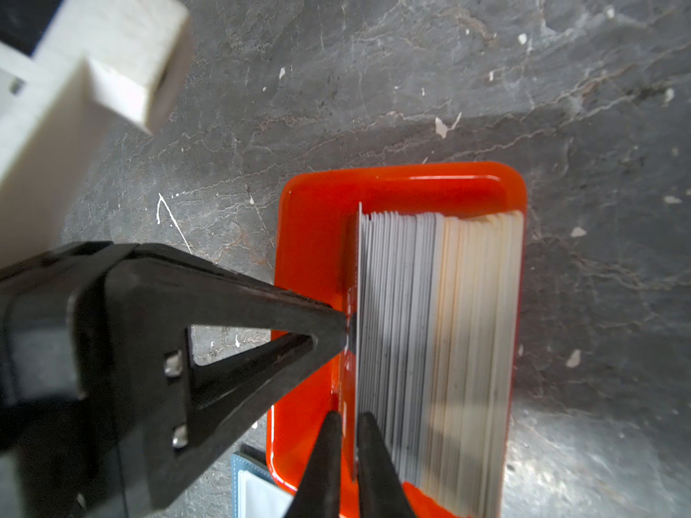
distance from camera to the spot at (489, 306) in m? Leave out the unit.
0.083
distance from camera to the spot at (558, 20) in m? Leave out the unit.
0.112
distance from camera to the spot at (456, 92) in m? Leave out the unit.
0.131
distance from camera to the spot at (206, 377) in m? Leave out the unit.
0.115
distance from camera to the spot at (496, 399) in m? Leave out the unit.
0.081
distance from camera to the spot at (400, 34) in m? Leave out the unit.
0.145
